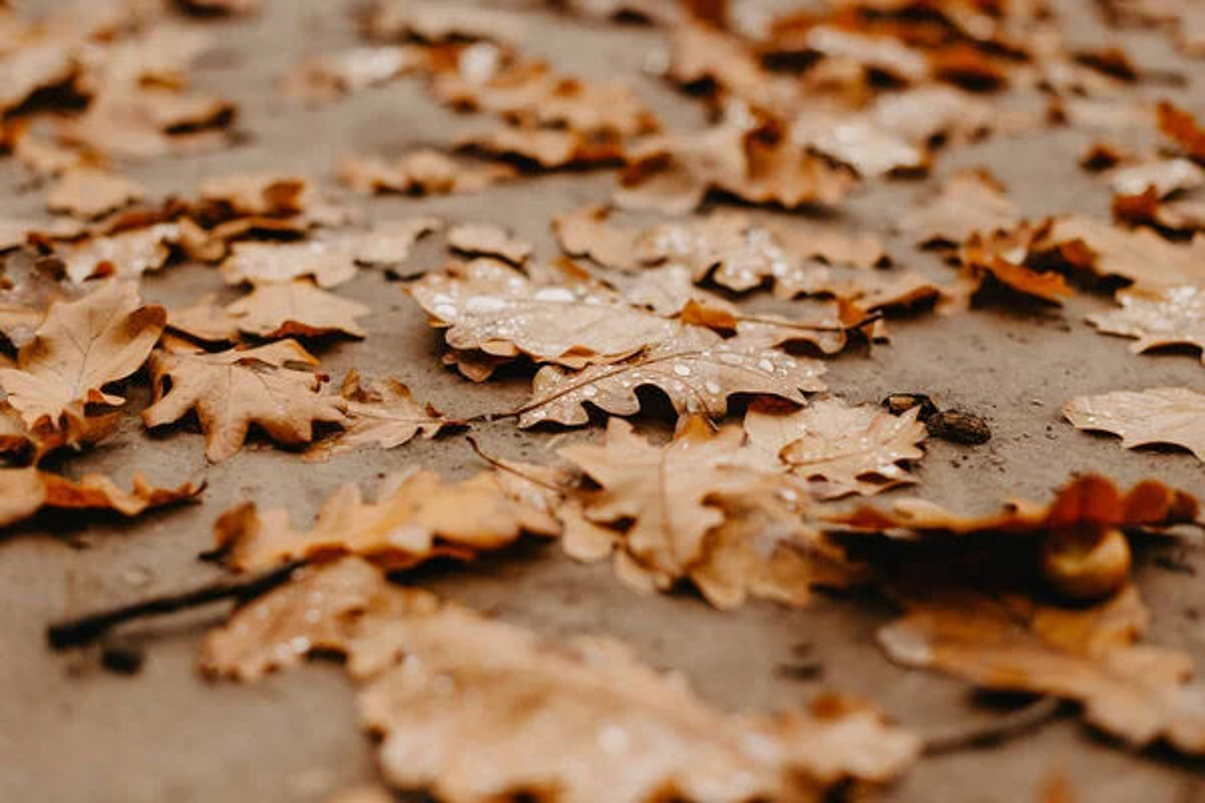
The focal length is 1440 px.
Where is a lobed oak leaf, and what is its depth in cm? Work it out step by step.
Location: (388, 524)
Edge pixels: (219, 541), (545, 512)
Size in the image = sqrt((545 - 219)**2 + (541 - 512)**2) = 327 px
Physical size ~ 6.4 cm
Distance = focal length * physical size / size in the image = 1440 * 6.4 / 327 = 28.2 cm
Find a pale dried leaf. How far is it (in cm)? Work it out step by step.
Location: (675, 374)
Edge pixels: (519, 410), (820, 366)
Size in the image = sqrt((820 - 519)**2 + (410 - 366)**2) = 304 px
Physical size ~ 7.0 cm
Distance = focal length * physical size / size in the image = 1440 * 7.0 / 304 = 33.2 cm
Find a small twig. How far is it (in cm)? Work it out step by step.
Location: (163, 607)
Edge pixels: (47, 639), (304, 563)
Size in the image = sqrt((304 - 47)**2 + (639 - 563)**2) = 268 px
Physical size ~ 4.8 cm
Distance = focal length * physical size / size in the image = 1440 * 4.8 / 268 = 25.8 cm
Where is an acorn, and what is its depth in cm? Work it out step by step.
Location: (1085, 563)
Edge pixels: (1041, 563), (1129, 563)
Size in the image = 1129 - 1041 = 88 px
Physical size ~ 1.6 cm
Distance = focal length * physical size / size in the image = 1440 * 1.6 / 88 = 26.2 cm
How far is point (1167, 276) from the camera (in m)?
0.392
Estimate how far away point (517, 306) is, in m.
0.361
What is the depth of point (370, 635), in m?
0.261
